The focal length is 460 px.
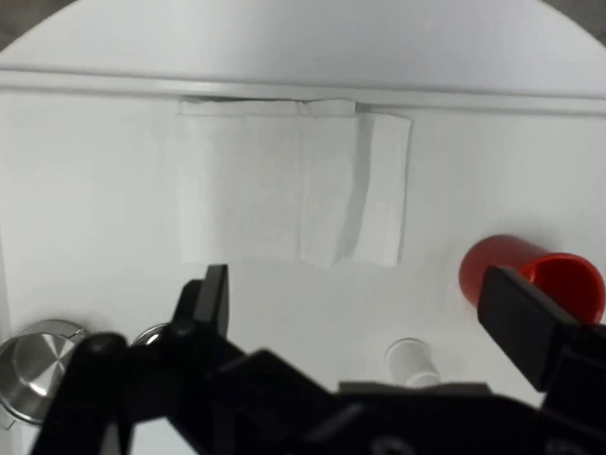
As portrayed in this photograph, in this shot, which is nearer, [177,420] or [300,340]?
[177,420]

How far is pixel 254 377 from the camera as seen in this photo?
0.090 m

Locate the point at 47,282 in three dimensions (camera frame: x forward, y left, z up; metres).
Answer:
(0.422, 0.243, -0.052)

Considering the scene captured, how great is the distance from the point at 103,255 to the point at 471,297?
0.348 m

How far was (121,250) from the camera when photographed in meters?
0.422

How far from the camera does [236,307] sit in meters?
0.449

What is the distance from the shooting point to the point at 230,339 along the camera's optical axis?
458mm

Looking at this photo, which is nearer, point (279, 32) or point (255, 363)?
point (255, 363)

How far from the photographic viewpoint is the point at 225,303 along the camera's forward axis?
0.474 feet

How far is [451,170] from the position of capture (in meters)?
0.438

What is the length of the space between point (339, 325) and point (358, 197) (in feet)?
0.441

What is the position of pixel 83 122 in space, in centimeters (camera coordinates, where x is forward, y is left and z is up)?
(38.7, 19.0, 9.1)

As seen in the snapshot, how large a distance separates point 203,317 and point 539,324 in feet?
0.305

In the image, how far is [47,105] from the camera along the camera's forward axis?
0.380 meters

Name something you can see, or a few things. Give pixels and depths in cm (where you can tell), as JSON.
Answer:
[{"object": "lid", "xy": [150, 333]}, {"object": "pot", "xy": [29, 375], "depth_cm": 43.4}]

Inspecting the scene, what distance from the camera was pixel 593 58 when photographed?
16.96 inches

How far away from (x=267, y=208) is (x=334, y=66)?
13.5cm

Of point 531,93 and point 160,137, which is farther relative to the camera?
point 531,93
